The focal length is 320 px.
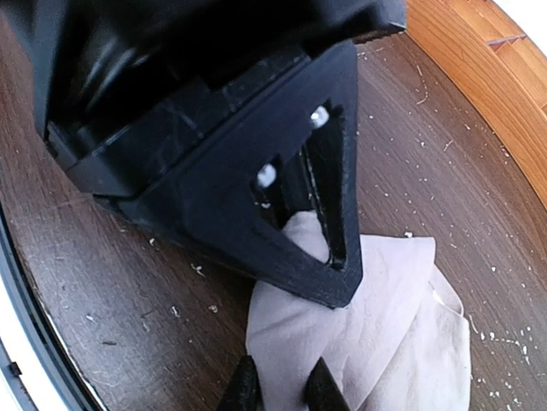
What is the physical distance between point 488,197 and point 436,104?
0.08 metres

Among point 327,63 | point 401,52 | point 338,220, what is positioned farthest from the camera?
point 401,52

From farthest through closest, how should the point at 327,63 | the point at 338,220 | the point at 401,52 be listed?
the point at 401,52 → the point at 338,220 → the point at 327,63

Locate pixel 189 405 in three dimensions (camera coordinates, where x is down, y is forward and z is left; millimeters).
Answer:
(71, 96, 30)

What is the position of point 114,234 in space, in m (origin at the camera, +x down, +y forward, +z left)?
(0.012, 0.113, 0.061)

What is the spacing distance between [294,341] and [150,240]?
66 millimetres

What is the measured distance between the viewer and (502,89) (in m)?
0.21

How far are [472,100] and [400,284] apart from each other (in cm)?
20.9

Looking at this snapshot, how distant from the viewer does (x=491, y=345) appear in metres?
0.14

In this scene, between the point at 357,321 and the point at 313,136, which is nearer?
the point at 313,136

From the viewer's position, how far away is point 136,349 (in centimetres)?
9.9

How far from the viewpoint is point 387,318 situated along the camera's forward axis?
0.11 meters

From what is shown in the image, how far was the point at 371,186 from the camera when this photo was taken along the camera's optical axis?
0.524 ft

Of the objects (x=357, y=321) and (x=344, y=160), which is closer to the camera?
(x=344, y=160)

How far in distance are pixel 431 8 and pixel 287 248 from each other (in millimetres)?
272

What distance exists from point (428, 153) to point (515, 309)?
0.380 ft

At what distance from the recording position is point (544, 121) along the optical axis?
18.8cm

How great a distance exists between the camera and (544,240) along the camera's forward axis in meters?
0.19

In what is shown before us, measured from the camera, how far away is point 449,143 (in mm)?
199

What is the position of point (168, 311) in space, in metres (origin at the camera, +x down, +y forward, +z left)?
(0.039, 0.109, 0.038)

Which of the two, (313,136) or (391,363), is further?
(391,363)

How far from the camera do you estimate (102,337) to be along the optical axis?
3.83 inches
